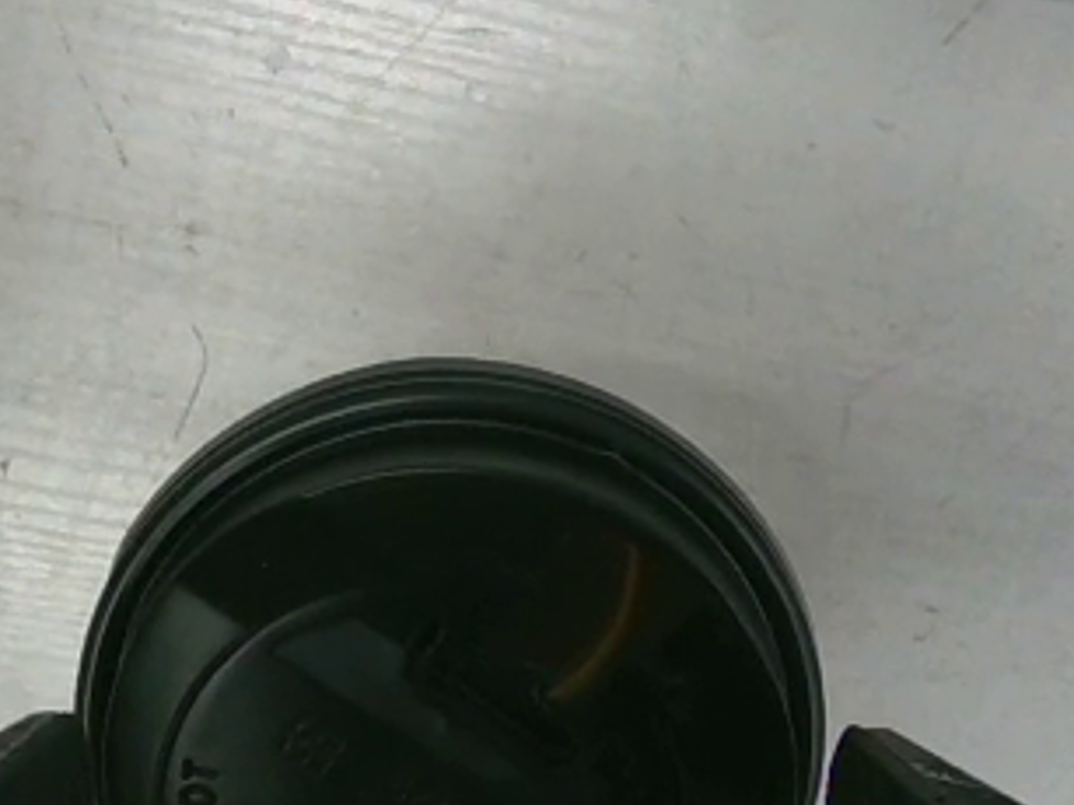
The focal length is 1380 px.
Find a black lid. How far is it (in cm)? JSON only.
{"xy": [453, 670], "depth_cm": 14.2}
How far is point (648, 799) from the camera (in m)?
0.147
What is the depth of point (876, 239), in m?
0.234
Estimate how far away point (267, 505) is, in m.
0.138
